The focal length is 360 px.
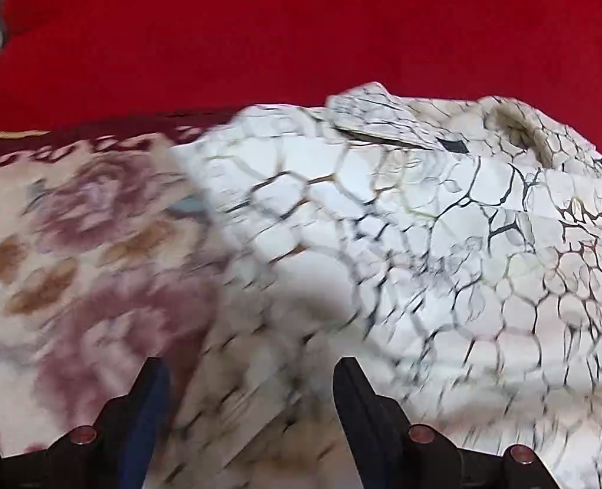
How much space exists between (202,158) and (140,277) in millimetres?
95

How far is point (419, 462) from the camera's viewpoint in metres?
0.067

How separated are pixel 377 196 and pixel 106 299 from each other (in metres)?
0.201

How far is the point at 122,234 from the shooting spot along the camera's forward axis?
0.856ft

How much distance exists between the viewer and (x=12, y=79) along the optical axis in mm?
404

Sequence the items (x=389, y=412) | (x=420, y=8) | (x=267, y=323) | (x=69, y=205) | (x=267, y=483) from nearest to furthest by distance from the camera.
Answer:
(x=389, y=412)
(x=267, y=483)
(x=267, y=323)
(x=69, y=205)
(x=420, y=8)

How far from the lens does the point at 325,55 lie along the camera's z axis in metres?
0.392

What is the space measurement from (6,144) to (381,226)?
0.535m

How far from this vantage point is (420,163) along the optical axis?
10.33 inches

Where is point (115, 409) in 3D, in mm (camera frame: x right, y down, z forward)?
(-48, 44, 80)

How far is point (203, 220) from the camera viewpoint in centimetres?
25.8

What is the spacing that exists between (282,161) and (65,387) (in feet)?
0.682

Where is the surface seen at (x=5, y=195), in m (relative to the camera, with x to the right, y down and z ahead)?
(-0.339, -0.066, 0.315)

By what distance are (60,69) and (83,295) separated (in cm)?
40.3

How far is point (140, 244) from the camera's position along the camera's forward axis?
25.1cm

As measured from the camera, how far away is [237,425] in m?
0.148

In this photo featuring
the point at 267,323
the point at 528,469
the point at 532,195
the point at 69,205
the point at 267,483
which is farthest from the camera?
the point at 69,205

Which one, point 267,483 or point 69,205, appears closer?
point 267,483

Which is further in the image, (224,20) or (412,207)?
(224,20)

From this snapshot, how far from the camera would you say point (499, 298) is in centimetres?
19.1

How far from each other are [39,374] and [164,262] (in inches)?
4.64

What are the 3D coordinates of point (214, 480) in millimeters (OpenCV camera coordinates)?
(-35, 105, 133)

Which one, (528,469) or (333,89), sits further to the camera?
(333,89)
